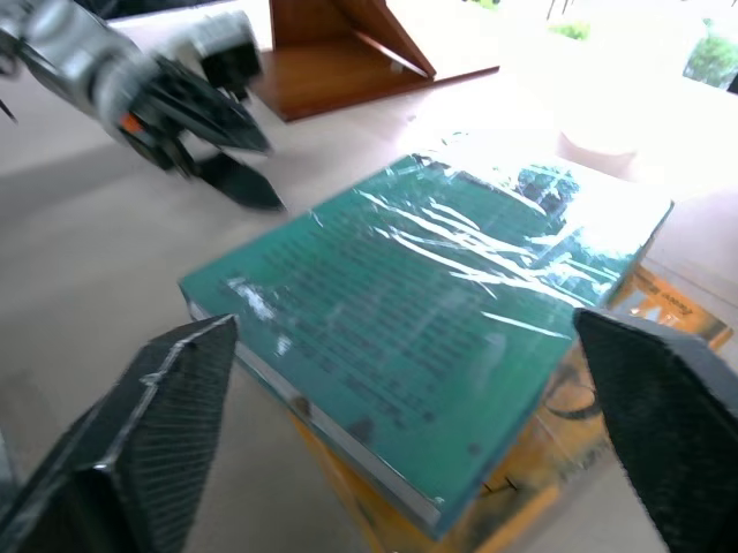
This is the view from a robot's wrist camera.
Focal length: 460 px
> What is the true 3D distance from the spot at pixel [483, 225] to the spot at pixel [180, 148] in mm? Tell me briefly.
approx 206 millimeters
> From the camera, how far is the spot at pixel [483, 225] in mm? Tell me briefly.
That's 242 millimeters.
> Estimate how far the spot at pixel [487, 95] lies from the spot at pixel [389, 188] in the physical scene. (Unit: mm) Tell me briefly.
Best guess: 288 millimeters.
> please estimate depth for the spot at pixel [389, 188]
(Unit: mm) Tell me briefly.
Looks like 266 millimeters.
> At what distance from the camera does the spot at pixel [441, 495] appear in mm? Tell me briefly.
Estimated at 141 millimeters.
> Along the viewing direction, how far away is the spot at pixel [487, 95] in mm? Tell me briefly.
The depth is 486 millimeters.
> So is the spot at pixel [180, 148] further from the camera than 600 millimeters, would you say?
no
